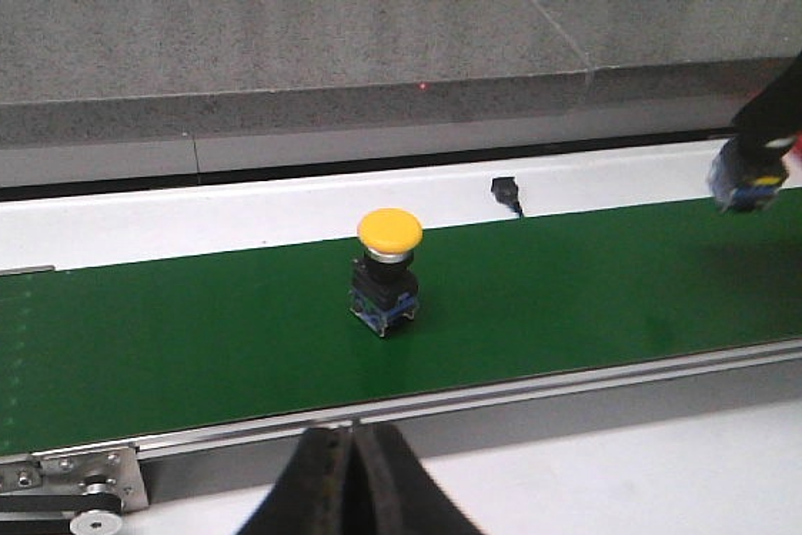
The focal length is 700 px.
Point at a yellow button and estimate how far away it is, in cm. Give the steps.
Pixel: (391, 231)
Opposite edges: (358, 231), (421, 231)
Apparent size = 421 − 358 = 63 px
Real size ≈ 3.5 cm
Distance from the camera = focal length × real size / apparent size = 700 × 3.5 / 63 = 38.9 cm
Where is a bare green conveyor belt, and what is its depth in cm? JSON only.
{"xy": [49, 360], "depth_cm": 42.0}
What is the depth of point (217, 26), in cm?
68.8
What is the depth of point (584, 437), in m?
0.475
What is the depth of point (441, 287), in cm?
47.2
